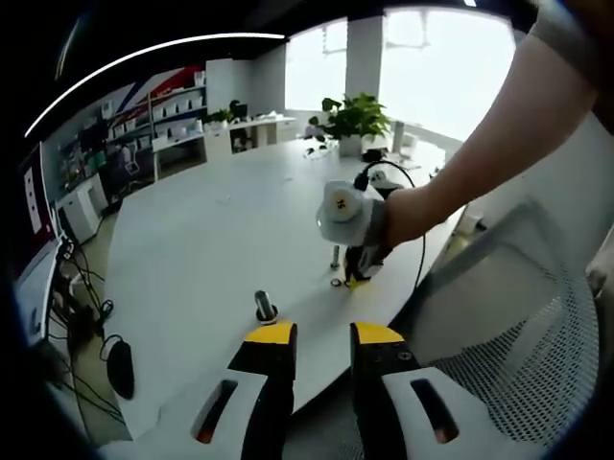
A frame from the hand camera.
I need to know if pixel [268, 76] is closer than 840 cm to the camera. True or false? Answer: True.
I need to know if pixel [259, 254] is closer than 17 cm to the camera. True or false? Answer: False.
I need to know if pixel [255, 235] is closer than 27 cm to the camera. True or false? Answer: False.
I need to know if pixel [351, 102] is closer than 58 cm to the camera. True or false? Answer: False.
I need to know if pixel [301, 246] is closer than 20 cm to the camera. True or false? Answer: False.
